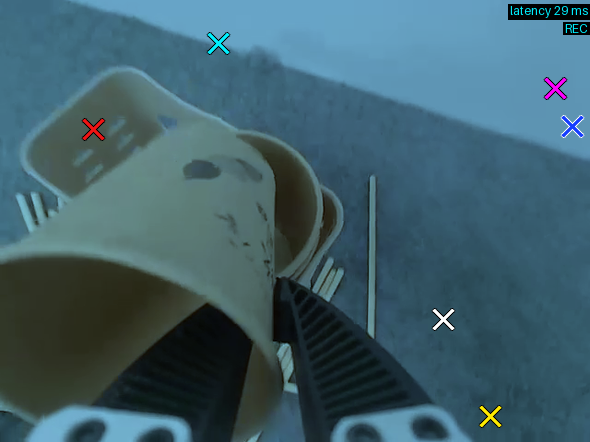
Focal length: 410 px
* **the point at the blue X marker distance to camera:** 39.8 cm
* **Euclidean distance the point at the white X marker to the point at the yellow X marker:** 7.6 cm
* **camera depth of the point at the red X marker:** 23.7 cm
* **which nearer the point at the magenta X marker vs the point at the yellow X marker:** The point at the yellow X marker
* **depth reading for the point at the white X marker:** 33.5 cm
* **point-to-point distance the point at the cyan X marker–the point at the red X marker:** 23.7 cm
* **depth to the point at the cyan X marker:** 43.2 cm
